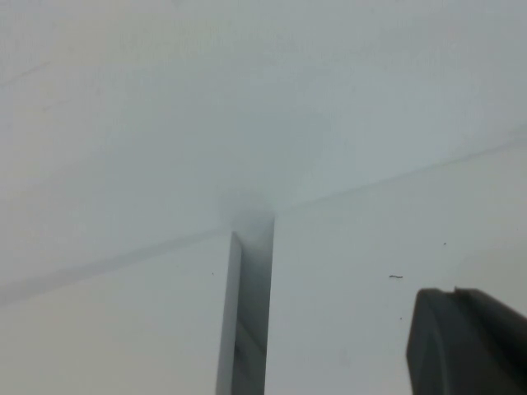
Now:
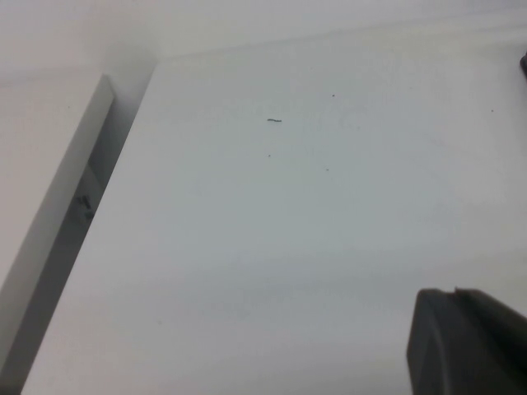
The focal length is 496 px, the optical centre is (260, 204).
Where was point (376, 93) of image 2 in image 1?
[487, 238]
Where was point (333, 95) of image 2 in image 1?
[446, 243]
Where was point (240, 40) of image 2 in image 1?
[344, 187]
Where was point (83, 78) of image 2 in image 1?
[218, 242]
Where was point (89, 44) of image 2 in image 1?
[218, 213]
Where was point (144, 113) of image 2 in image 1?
[279, 275]
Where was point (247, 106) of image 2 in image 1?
[368, 261]
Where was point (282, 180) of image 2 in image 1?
hidden
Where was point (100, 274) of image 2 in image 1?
out of view
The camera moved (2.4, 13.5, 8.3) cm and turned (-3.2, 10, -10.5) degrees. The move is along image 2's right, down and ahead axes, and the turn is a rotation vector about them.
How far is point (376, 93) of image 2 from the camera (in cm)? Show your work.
Same point in image 1: (487, 238)
Lens distortion: small
Corrected for the turn = (487, 238) rotated by (3.2, -10, 10.5) degrees = (382, 240)
Disparity in y = 240 − 93 = 147 px
Pixels from centre = 240 − 204 = 36 px
Depth = (focal length × move down − pixels from centre × move ahead) / disparity = (496 × 13.5 − 36 × 8.3) / 147 = (6696 − 298.8) / 147 = 6397.2 / 147 = 43.5 cm
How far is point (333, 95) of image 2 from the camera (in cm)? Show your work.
Same point in image 1: (446, 243)
Lens distortion: small
Corrected for the turn = (446, 243) rotated by (3.2, -10, 10.5) degrees = (345, 238)
Disparity in y = 238 − 95 = 143 px
Pixels from centre = 238 − 204 = 34 px
Depth = (focal length × move down − pixels from centre × move ahead) / disparity = (496 × 13.5 − 34 × 8.3) / 143 = (6696 − 282.2) / 143 = 6413.8 / 143 = 44.9 cm
